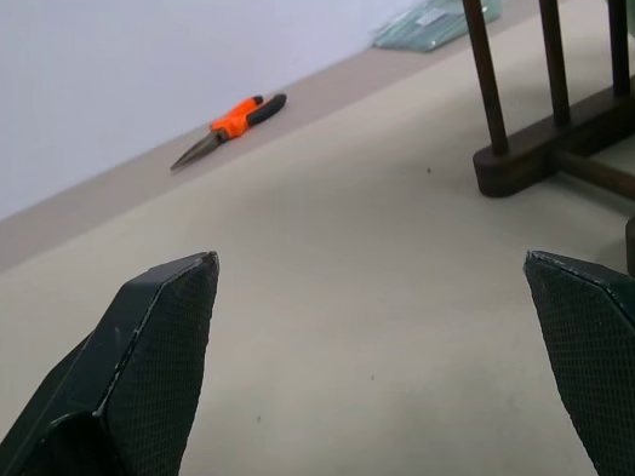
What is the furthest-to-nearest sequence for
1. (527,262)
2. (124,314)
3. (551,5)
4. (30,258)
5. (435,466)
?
(30,258), (551,5), (435,466), (527,262), (124,314)

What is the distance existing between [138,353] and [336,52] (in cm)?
61.4

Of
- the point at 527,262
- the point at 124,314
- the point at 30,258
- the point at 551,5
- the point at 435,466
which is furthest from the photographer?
the point at 30,258

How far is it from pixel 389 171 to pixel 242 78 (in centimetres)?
36.5

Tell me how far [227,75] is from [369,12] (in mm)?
202

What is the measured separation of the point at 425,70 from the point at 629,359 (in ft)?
1.406

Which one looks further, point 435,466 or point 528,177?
point 528,177

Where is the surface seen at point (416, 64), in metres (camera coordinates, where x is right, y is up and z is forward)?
(0.101, 0.177, 0.483)

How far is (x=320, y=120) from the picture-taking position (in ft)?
1.452

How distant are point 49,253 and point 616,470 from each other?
0.418 metres

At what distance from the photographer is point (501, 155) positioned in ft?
0.747

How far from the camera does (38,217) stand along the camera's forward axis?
511mm

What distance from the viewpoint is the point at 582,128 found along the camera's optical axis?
0.228 meters

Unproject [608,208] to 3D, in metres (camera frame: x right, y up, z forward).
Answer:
(0.121, 0.012, 0.195)

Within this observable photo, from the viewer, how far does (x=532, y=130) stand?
23.9 centimetres

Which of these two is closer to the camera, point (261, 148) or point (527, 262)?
point (527, 262)

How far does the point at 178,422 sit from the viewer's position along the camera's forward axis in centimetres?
7.9

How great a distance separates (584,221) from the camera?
0.635 feet

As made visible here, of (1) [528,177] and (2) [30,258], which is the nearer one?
(1) [528,177]

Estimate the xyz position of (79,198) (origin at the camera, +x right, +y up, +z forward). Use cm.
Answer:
(-25.5, 4.3, 51.8)

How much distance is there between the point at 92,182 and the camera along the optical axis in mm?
562

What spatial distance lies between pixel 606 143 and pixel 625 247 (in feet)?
0.280

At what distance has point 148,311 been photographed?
0.231 feet
